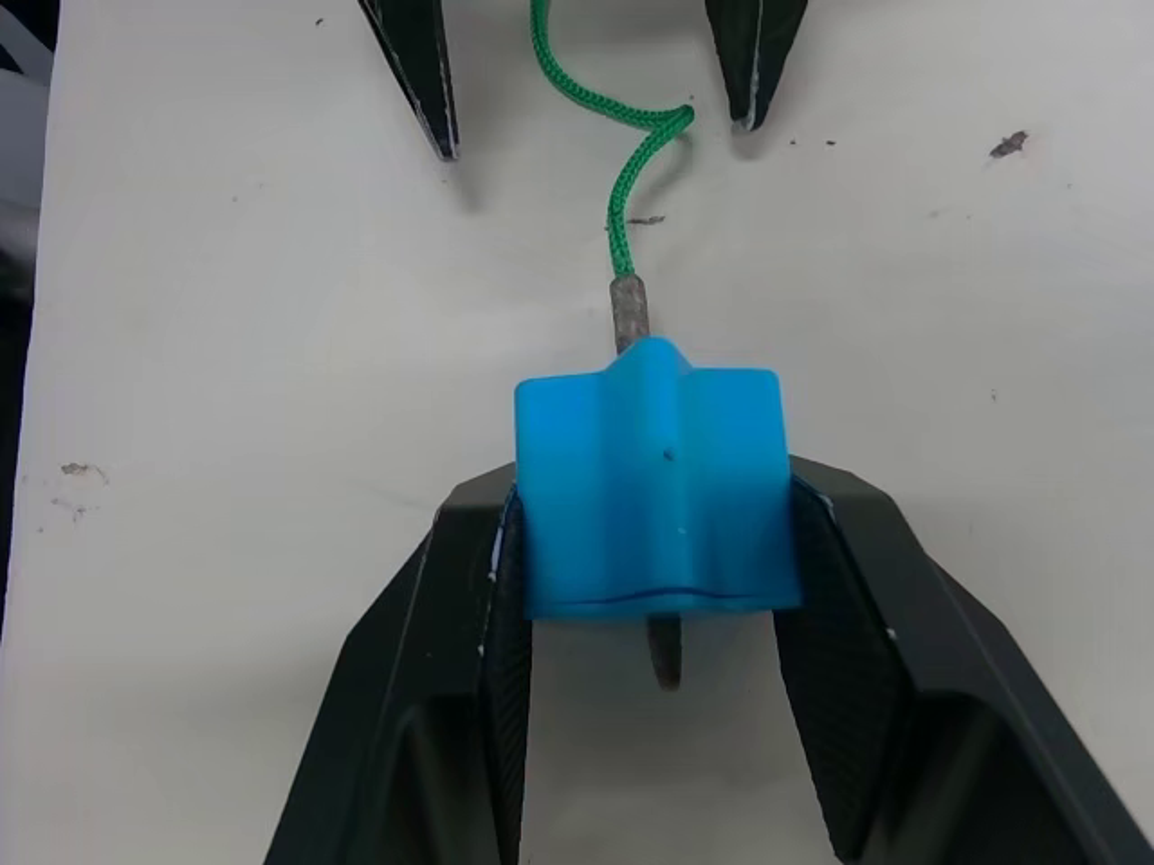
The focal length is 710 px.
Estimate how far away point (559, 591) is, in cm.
7.8
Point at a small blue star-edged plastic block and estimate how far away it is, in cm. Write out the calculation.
Location: (651, 458)
Edge pixels: (643, 340), (664, 613)
Apparent size = √((664 − 643)² + (613 − 340)²) = 274 px
Actual size ≈ 3.0 cm
Depth = focal length × actual size ÷ apparent size = 710 × 3.0 ÷ 274 = 7.8 cm
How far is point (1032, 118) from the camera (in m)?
0.114
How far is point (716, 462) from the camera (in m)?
0.080
